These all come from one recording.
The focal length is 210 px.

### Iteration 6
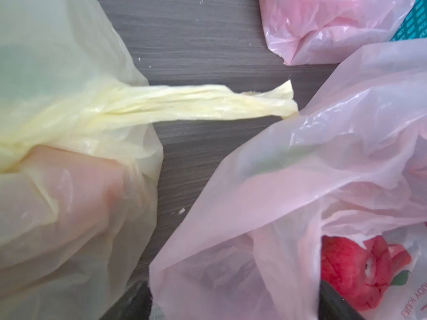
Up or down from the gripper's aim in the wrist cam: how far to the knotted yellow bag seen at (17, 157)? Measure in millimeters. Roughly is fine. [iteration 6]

55 mm up in the tool frame.


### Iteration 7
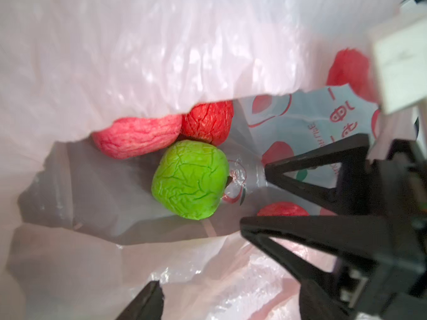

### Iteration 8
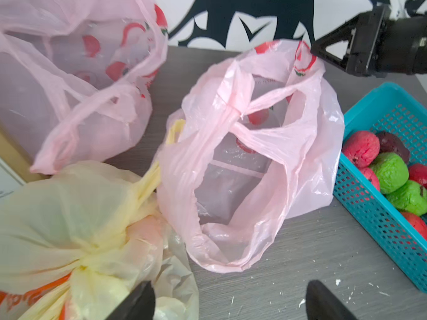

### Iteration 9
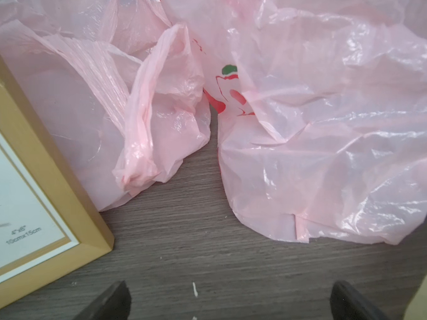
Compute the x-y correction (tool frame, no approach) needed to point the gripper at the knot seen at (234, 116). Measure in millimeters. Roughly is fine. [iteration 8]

I'd say 10 mm to the right and 41 mm up.

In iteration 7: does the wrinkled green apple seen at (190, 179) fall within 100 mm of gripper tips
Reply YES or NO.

YES

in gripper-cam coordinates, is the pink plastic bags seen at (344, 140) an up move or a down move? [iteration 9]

Camera frame says up.

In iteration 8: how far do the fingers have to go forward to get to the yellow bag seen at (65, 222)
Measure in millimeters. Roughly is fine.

I'd say 91 mm.

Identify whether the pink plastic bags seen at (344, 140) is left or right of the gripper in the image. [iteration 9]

Right, judging by the image.

